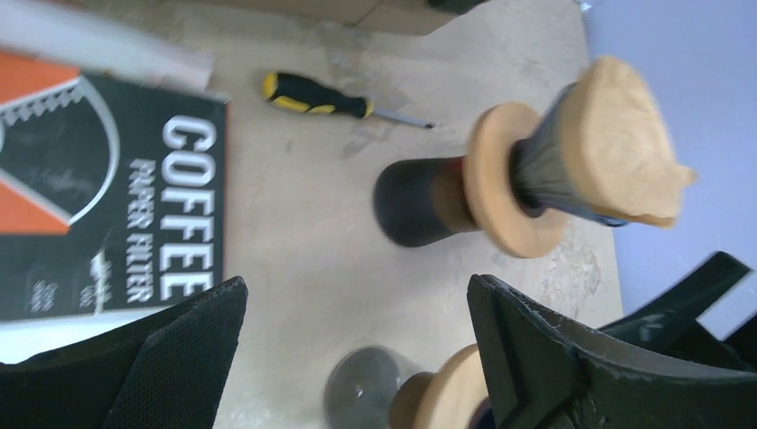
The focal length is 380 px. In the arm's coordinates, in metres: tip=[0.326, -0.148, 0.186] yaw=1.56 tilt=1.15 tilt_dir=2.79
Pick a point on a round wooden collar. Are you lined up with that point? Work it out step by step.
Round wooden collar: pixel (527, 236)
Going straight down, the gripper lands at: (229, 285)
Error right in the picture ≈ 0.169 m
Error up in the picture ≈ 0.037 m
Picture right, in the arm's axes = (cos(yaw), sin(yaw)) = (cos(1.56), sin(1.56)) = (0.011, 1.000)
Picture up, in the arm's axes = (-sin(yaw), cos(yaw)) = (-1.000, 0.011)
Move = error right × picture right + error up × picture up = 0.169 × (0.011, 1.000) + 0.037 × (-1.000, 0.011) = (-0.035, 0.169) m
New position = tip + move = (0.326, -0.148) + (-0.035, 0.169) = (0.291, 0.021) m
Length of the move = √((-0.035)² + 0.169²) = 0.173 m
Lined up (within 0.02 m)? 0.173 ≥ 0.02, so no
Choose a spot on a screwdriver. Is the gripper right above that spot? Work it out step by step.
Screwdriver: pixel (293, 91)
Going straight down, the gripper lands at: (229, 285)
Error right in the picture ≈ 0.028 m
Error up in the picture ≈ 0.153 m
Picture right, in the arm's axes = (cos(yaw), sin(yaw)) = (cos(1.56), sin(1.56)) = (0.011, 1.000)
Picture up, in the arm's axes = (-sin(yaw), cos(yaw)) = (-1.000, 0.011)
Move = error right × picture right + error up × picture up = 0.028 × (0.011, 1.000) + 0.153 × (-1.000, 0.011) = (-0.153, 0.030) m
New position = tip + move = (0.326, -0.148) + (-0.153, 0.030) = (0.173, -0.118) m
Length of the move = √((-0.153)² + 0.030²) = 0.156 m
Lined up (within 0.02 m)? 0.156 ≥ 0.02, so no
